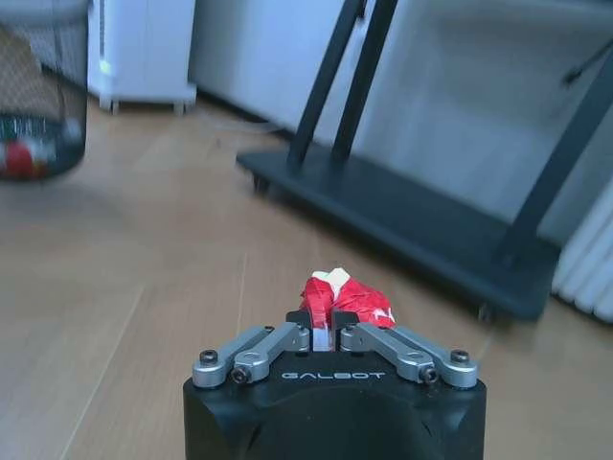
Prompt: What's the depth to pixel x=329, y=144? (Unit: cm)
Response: 126.0 cm

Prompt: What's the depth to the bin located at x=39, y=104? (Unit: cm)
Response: 54.3 cm

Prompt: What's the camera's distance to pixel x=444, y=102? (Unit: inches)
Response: 39.6 in

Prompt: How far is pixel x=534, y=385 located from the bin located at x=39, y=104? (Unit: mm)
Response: 847 mm

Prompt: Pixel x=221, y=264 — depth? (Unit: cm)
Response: 63.0 cm

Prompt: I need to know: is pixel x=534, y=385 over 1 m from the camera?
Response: No

